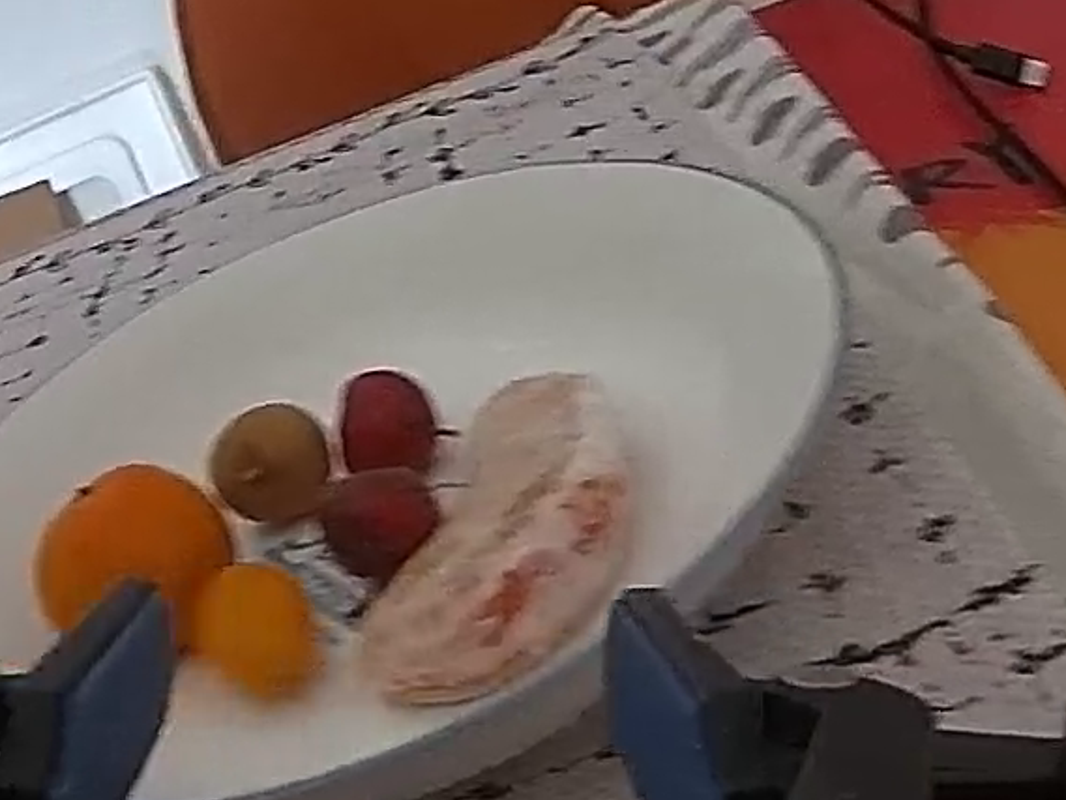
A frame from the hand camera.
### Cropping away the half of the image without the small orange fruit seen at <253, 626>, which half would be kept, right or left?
left

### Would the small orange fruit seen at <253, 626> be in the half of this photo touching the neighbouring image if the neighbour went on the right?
no

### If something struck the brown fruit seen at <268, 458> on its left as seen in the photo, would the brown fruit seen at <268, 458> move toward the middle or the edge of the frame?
the middle

